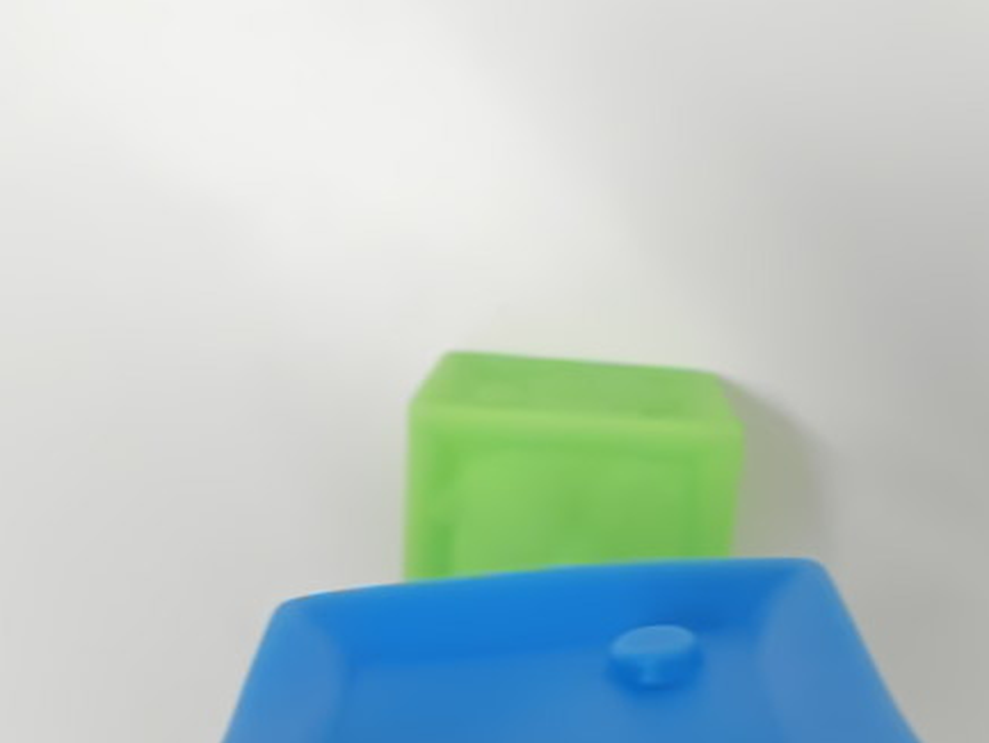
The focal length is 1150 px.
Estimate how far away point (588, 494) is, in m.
0.19
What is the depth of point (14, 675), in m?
0.25
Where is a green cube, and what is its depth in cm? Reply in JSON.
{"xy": [547, 458], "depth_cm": 18.7}
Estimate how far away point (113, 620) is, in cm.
24.6
